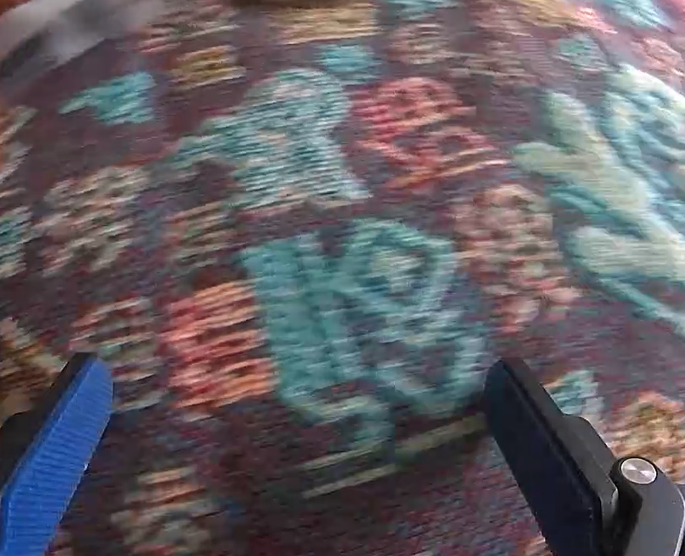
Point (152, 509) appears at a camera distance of 10.2 centimetres.
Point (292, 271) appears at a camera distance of 13.5 centimetres.
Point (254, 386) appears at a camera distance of 11.9 centimetres.
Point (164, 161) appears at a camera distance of 14.8 centimetres.
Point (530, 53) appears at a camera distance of 18.8 centimetres.
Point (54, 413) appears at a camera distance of 8.2 centimetres.
